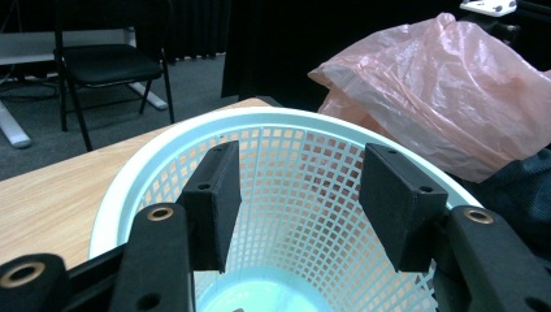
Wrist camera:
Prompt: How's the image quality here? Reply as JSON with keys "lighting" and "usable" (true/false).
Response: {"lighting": "bright foreground, dark background", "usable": true}

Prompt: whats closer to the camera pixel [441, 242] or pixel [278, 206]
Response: Pixel [441, 242]

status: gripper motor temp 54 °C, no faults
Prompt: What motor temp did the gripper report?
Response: 54 °C

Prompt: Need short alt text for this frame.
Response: Robot gripper over a plastic basket

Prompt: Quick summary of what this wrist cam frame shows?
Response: Black gripper fingers are over a pale mesh plastic basket on a wooden table, with a pinkish plastic bag to the right and a black folding chair in the background.

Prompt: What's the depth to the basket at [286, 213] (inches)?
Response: 11.3 inches

